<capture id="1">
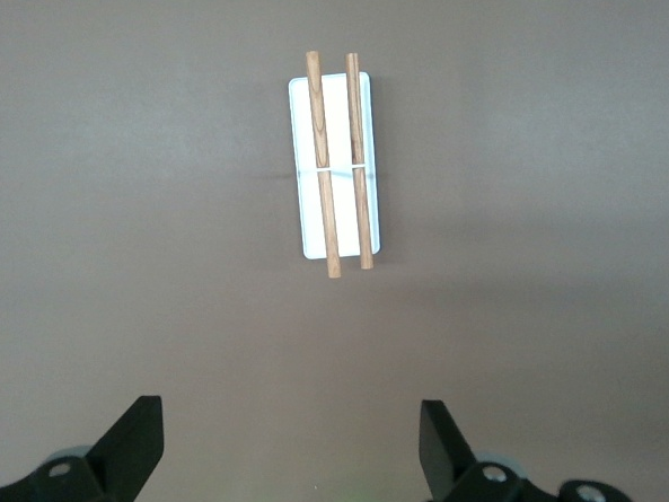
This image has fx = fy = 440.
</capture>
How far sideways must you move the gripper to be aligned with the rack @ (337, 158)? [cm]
3.3 cm right

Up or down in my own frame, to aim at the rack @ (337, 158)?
up

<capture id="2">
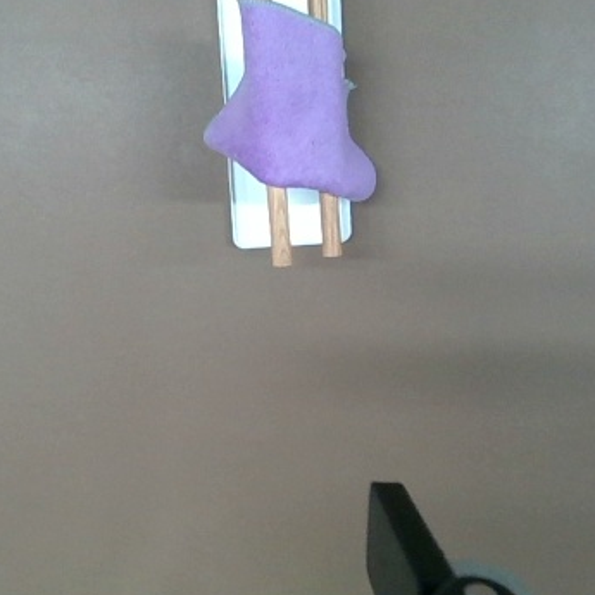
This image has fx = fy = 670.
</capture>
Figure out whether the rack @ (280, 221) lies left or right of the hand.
right

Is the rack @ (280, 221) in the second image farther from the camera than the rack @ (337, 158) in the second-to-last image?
no

